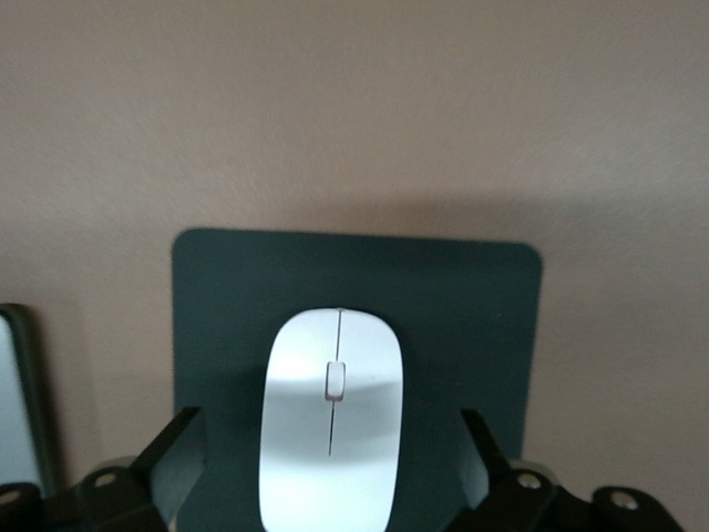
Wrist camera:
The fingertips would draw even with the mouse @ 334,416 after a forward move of 9mm.
